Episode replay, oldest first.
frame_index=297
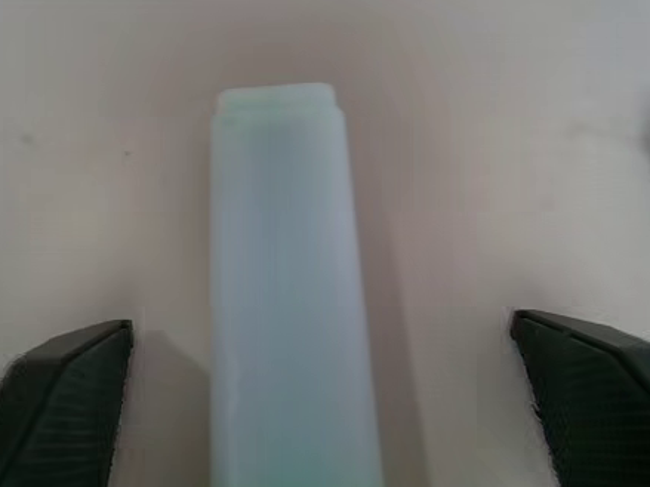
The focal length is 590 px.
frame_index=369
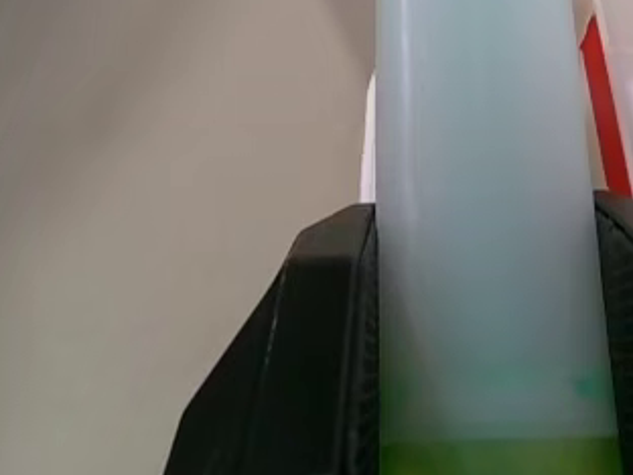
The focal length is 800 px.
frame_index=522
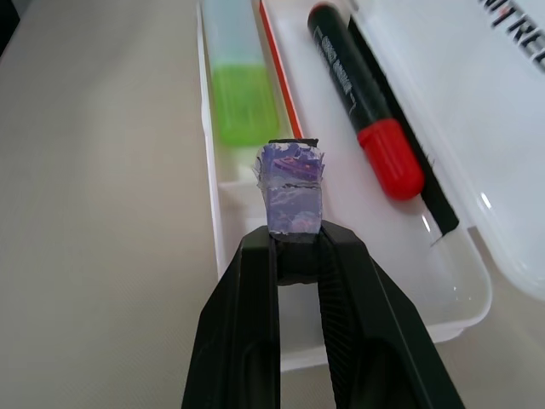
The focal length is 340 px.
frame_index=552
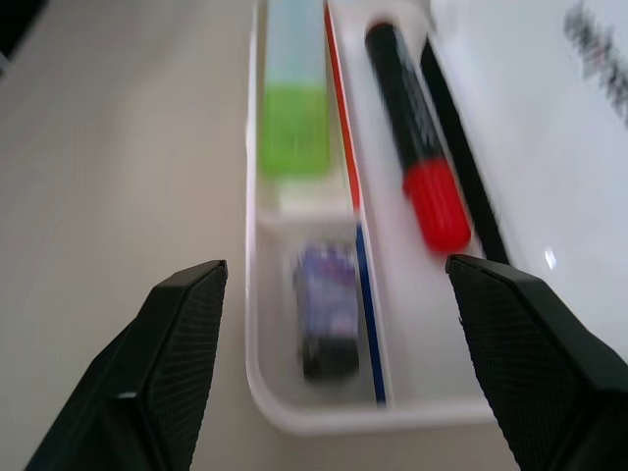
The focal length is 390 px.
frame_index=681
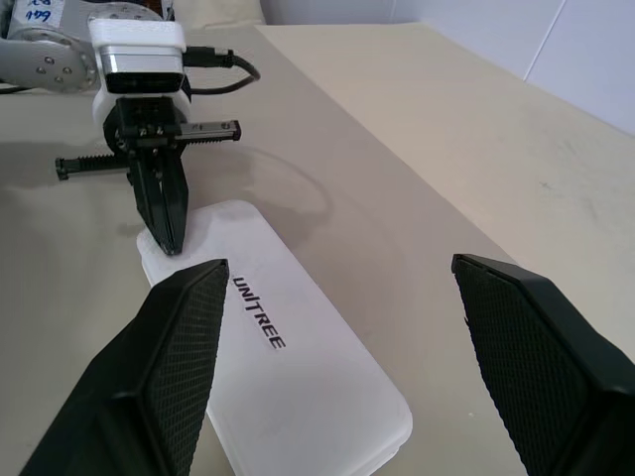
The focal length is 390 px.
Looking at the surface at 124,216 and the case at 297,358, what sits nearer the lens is the case at 297,358.
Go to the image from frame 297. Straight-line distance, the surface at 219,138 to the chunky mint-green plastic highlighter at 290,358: 4 cm.
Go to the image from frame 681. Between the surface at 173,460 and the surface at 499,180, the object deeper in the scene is the surface at 499,180.
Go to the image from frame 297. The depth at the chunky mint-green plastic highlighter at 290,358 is 8 cm.
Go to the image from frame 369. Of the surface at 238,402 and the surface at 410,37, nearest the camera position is the surface at 238,402.
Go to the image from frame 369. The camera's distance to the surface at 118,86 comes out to 15 cm.
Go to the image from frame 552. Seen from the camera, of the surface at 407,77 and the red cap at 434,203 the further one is the surface at 407,77.
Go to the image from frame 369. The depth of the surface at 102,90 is 15 cm.
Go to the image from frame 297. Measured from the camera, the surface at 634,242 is 11 cm away.
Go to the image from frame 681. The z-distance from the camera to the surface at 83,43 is 24 cm.
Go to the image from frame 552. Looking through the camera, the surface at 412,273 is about 15 cm away.
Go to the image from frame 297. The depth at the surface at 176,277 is 10 cm.
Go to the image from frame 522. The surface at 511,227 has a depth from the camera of 10 cm.
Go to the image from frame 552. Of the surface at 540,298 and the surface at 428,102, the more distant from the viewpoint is the surface at 428,102.
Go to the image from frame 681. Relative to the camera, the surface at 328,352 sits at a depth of 22 cm.
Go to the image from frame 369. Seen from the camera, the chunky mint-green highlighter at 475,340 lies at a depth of 8 cm.
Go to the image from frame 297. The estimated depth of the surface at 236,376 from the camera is 8 cm.
